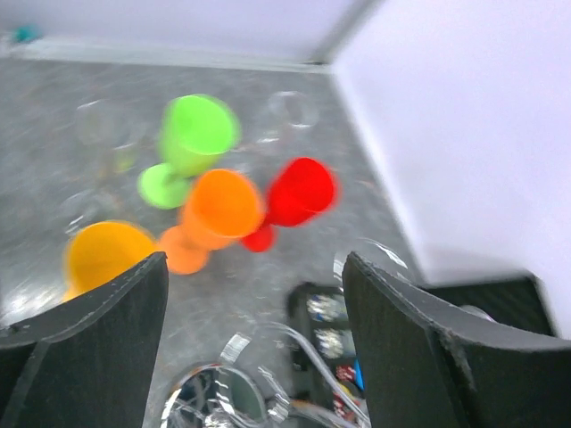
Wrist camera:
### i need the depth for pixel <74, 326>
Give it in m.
0.075

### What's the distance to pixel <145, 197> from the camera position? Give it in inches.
21.6

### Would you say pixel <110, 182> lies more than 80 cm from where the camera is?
no

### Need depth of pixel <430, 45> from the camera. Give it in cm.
73.8

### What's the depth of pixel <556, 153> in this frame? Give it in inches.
24.2

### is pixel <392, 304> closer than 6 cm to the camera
no

